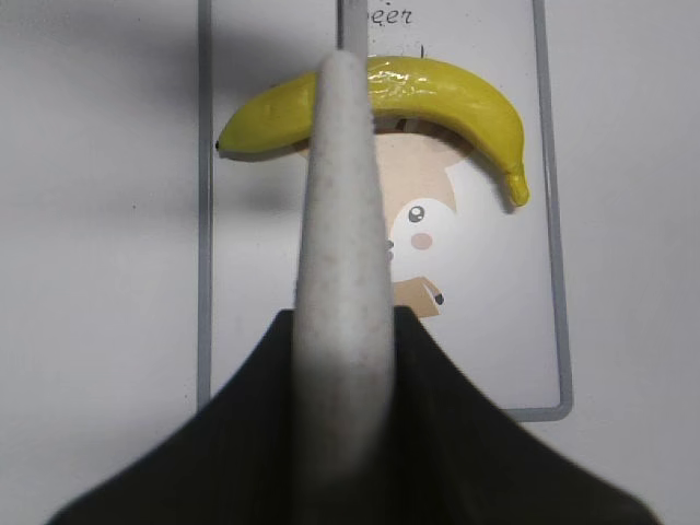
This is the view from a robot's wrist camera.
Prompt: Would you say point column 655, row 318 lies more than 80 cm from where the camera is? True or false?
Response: False

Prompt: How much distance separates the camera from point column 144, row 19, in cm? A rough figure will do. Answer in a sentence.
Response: From the lens, point column 144, row 19 is about 34 cm away.

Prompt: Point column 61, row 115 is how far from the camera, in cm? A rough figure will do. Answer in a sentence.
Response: The distance between the lens and point column 61, row 115 is 33 cm.

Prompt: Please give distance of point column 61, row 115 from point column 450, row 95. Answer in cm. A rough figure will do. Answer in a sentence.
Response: The estimated distance from point column 450, row 95 to point column 61, row 115 is 23 cm.

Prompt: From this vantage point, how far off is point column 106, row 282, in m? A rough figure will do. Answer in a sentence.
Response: Point column 106, row 282 appears at a camera distance of 0.32 m.

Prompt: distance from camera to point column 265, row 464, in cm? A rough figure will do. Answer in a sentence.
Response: Point column 265, row 464 is at a depth of 7 cm.

